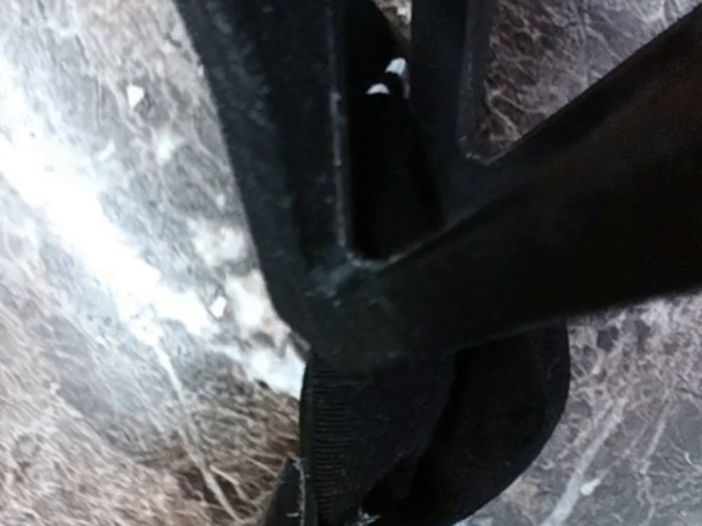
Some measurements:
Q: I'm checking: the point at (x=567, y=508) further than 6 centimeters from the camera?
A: Yes.
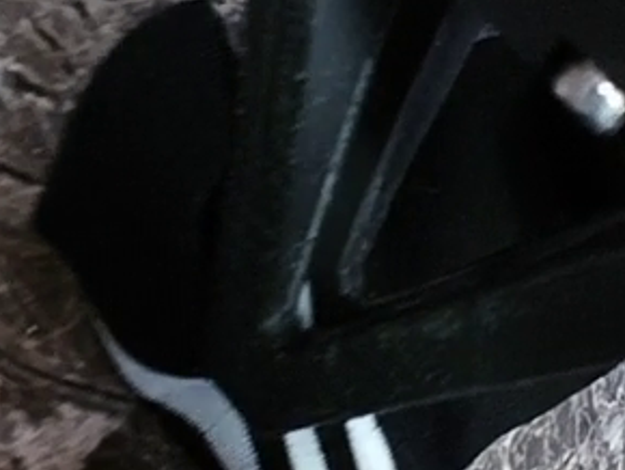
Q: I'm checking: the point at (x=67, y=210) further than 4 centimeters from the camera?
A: Yes.
